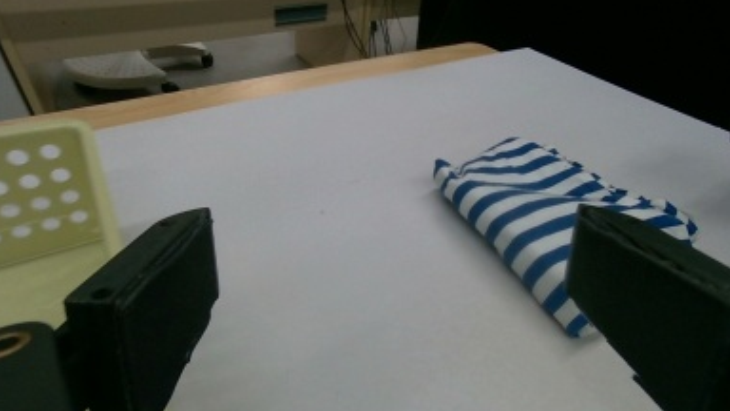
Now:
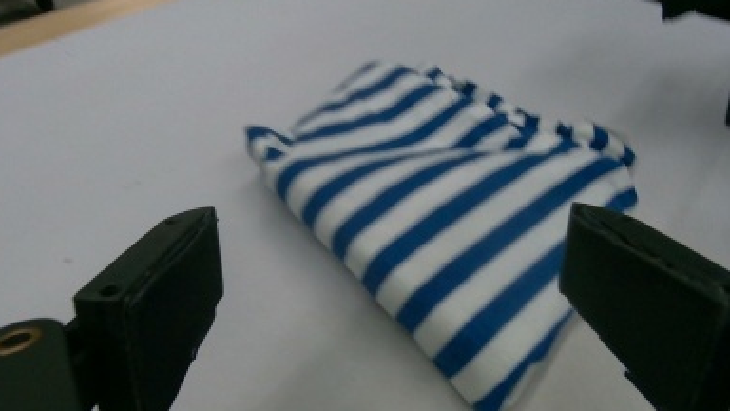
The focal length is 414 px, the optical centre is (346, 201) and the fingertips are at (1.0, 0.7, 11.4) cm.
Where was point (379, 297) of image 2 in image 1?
[513, 265]
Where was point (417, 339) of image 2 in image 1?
[534, 292]
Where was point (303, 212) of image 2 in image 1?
[470, 211]
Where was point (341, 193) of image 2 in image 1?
[498, 201]
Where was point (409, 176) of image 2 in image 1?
[540, 200]
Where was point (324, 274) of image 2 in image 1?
[477, 251]
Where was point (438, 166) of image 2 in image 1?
[557, 199]
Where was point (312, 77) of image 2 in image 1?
[471, 139]
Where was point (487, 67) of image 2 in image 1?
[592, 157]
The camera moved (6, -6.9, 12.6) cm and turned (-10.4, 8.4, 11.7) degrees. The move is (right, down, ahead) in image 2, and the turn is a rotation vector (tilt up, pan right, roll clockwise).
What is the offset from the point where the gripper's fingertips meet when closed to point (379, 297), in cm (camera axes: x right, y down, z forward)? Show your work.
In image 1: (513, 265)
Lens distortion: small
With the camera's turn undone = (513, 265) rotated by (10.4, -8.4, -11.7) degrees = (447, 161)
Shift in y = 161 - 297 = -136 px
Pixels from centre = 161 - 201 = -40 px
Depth = (focal length * move down - pixels from centre * move ahead) / shift = (414 * (-6.9) - (-40) * 12.6) / (-136) = (-2856.6 - (-504)) / (-136) = -2352.6 / (-136) = 17.3 cm
Right of the camera = (x - centre x) * depth / focal length = (379 - 346) * 17.3 / 414 = 1.4 cm
Down from the camera = (y - centre y) * depth / focal length = (297 - 201) * 17.3 / 414 = 4.0 cm
From the fingertips = (right, down, depth) - fingertips = (1.4, 4.0, 17.3) - (1.0, 0.7, 11.4) = (0.4, 3.3, 5.9) cm
Would closing now pinch that exact spot? no
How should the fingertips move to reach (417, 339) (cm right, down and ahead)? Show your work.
In image 1: (534, 292)
Lens distortion: small
With the camera's turn undone = (534, 292) rotated by (10.4, -8.4, -11.7) degrees = (469, 182)
Shift in y = 182 - 339 = -157 px
Pixels from centre = 182 - 201 = -19 px
Depth = (focal length * move down - pixels from centre * move ahead) / shift = (414 * (-6.9) - (-19) * 12.6) / (-157) = (-2856.6 - (-239.4)) / (-157) = -2617.2 / (-157) = 16.7 cm
Right of the camera = (x - centre x) * depth / focal length = (417 - 346) * 16.7 / 414 = 2.9 cm
Down from the camera = (y - centre y) * depth / focal length = (339 - 201) * 16.7 / 414 = 5.6 cm
From the fingertips = (right, down, depth) - fingertips = (2.9, 5.6, 16.7) - (1.0, 0.7, 11.4) = (1.9, 4.9, 5.3) cm
Would closing now pinch that exact spot? no
